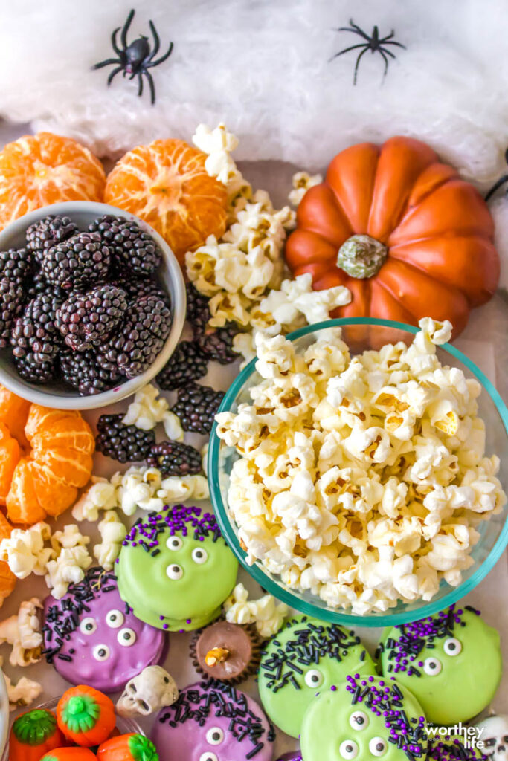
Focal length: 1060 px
teleop here, will the purple candy-coated cookie located at (x=99, y=635) fit between the pads at 0.07 metres open?
(a) Yes (b) No
Answer: a
How long is the orange citrus fruit located at (x=169, y=193) in reality?
(a) 0.229 metres (b) 0.056 metres (c) 0.465 metres (d) 0.113 metres
Answer: b
What's the z-distance of the green monster face cookie located at (x=176, y=568) from the camera?
(a) 0.447 metres (b) 0.247 metres (c) 0.075 metres (d) 0.136 metres
Answer: a
What does the blackberry located at (x=138, y=337) measure across?
(a) 0.036 metres (b) 0.019 metres (c) 0.070 metres
Answer: b
How far away from the viewer does the orange citrus fruit located at (x=169, y=193) sit?
(a) 0.462 metres (b) 0.951 metres
Answer: a
In this picture, how far from the camera is the orange faux pumpkin located at (x=397, y=235)?
(a) 0.798 metres (b) 0.468 metres (c) 1.362 metres
Answer: b
Would a 0.08 metres slot accommodate the plastic spider toy located at (x=135, y=56) widthwise?
(a) Yes (b) No
Answer: a
